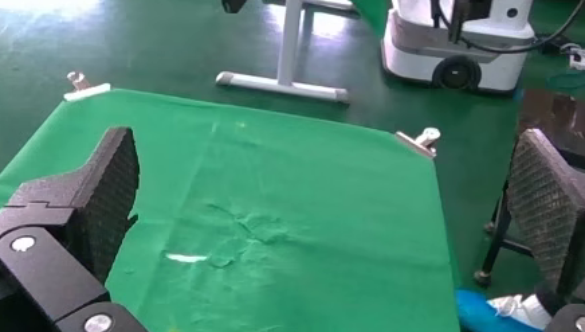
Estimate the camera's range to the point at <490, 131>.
approx. 2.09m

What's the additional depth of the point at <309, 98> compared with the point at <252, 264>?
approx. 1.48m

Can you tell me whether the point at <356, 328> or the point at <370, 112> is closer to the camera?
the point at <356, 328>

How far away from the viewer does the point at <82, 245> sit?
approx. 0.12m

